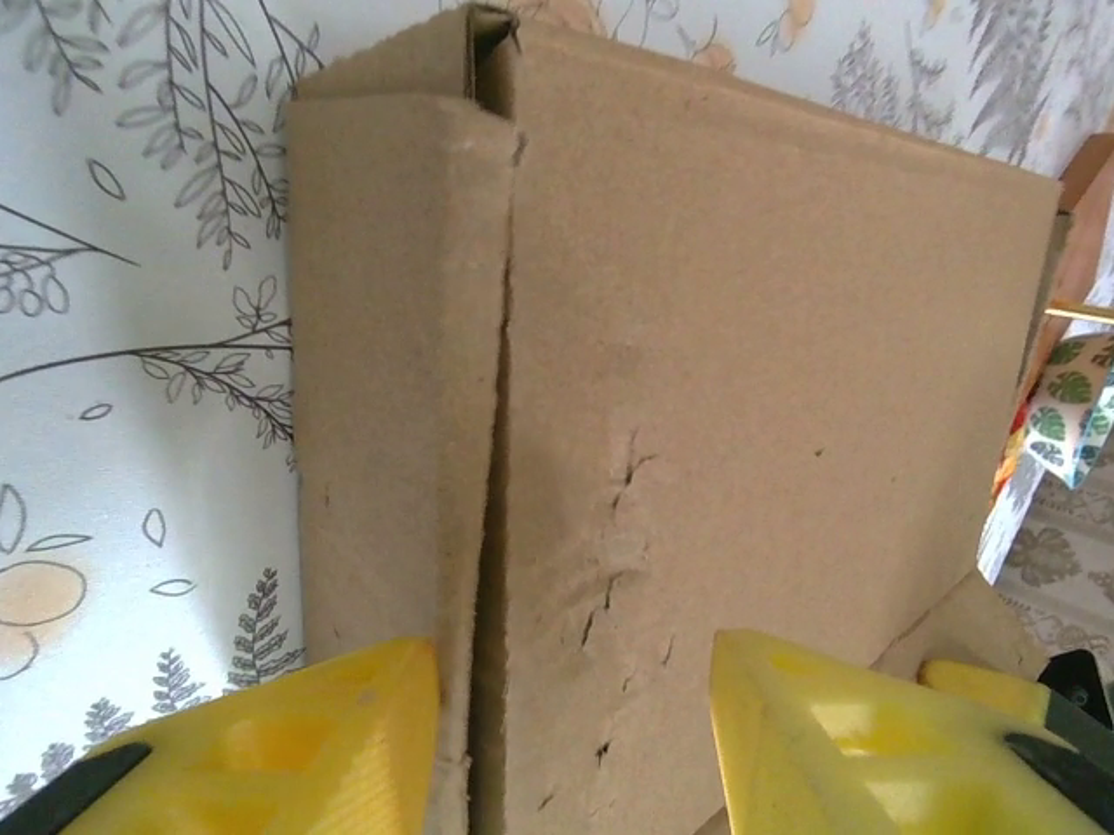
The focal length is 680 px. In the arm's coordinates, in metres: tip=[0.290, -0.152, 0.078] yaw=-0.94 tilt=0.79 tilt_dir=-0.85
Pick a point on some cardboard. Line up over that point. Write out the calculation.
Cardboard: at (744, 300)
Going straight down, the gripper lands at: (529, 634)
Error right in the image ≈ 0.052 m
Error up in the image ≈ 0.041 m
Image right, in the arm's axes = (cos(yaw), sin(yaw)) = (cos(-0.94), sin(-0.94)) = (0.590, -0.808)
Image up, in the arm's axes = (-sin(yaw), cos(yaw)) = (0.808, 0.590)
Move = error right × image right + error up × image up = 0.052 × (0.590, -0.808) + 0.041 × (0.808, 0.590) = (0.064, -0.018) m
Goal = tip + move = (0.290, -0.152) + (0.064, -0.018) = (0.354, -0.170) m
Distance to move = √(0.064² + (-0.018)²) = 0.066 m
Already lined up (within 0.02 m)? 0.066 ≥ 0.02, so no
